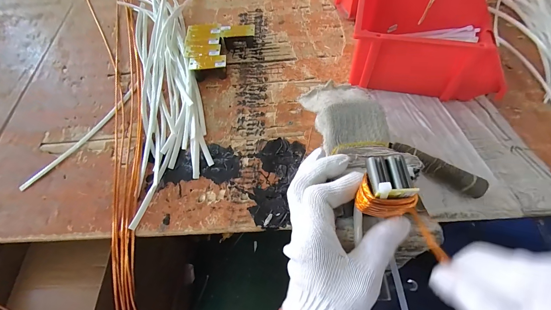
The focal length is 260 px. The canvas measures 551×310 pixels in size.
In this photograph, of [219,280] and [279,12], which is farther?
[219,280]

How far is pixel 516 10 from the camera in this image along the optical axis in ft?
1.813

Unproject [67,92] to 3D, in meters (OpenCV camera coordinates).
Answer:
(-0.424, -0.127, 0.527)

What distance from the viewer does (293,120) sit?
460mm

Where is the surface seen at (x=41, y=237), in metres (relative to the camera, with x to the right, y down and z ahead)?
(-0.357, 0.126, 0.394)

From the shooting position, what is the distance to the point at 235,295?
104.4 centimetres

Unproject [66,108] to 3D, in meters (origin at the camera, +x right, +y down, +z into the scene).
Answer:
(-0.407, -0.091, 0.503)

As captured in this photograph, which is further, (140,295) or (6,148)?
(140,295)

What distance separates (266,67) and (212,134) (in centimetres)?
18.7

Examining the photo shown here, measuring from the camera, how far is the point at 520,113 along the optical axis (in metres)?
0.441

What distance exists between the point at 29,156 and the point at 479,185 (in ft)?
2.440

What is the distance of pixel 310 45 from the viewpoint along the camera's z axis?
0.554m

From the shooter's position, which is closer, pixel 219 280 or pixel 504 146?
pixel 504 146

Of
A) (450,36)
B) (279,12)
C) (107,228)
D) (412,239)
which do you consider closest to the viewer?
(412,239)

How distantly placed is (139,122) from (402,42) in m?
0.455

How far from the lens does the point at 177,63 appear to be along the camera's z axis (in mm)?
527

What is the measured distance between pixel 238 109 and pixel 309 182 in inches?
10.81

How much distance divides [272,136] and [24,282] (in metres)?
0.726

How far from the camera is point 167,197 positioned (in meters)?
0.407

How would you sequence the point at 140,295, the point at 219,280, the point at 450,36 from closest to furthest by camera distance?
the point at 450,36
the point at 140,295
the point at 219,280

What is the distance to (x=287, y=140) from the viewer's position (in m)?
0.440

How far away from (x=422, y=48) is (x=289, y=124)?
0.765ft

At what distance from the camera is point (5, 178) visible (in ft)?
1.468
